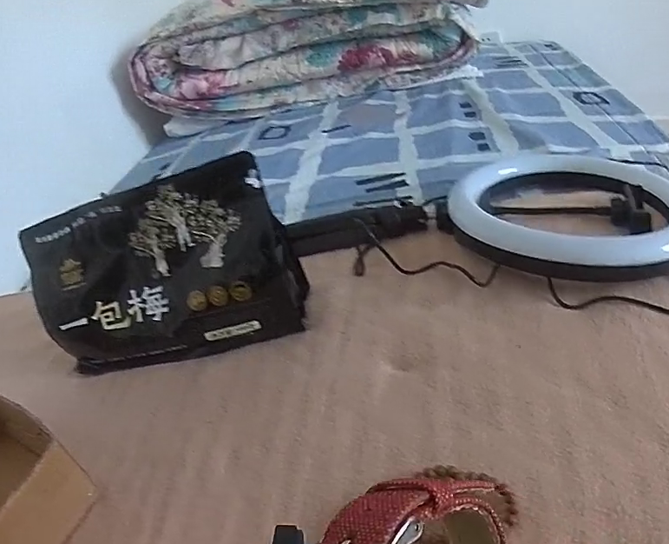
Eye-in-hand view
How far is pixel [401, 525] to pixel [167, 5], in centimetres? Number only.
=> 157.6
Pixel [167, 5] — depth, in centimetres? Number only.
=> 134.6
How far from the camera would you say pixel [588, 22] is, in centimetres? Number only.
=> 132.2
Which of these is closer to the viewer: pixel [531, 527] or pixel [401, 525]?
=> pixel [401, 525]
I want to know how far pixel [573, 445] is from the camera. Answer in centimetres. Number only.
=> 28.5
Pick the nearer of pixel [45, 213] and pixel [274, 336].
=> pixel [274, 336]
How long would a straight line from pixel [531, 527] to pixel [588, 22] be, in centimetres? Number only.
=> 153.3
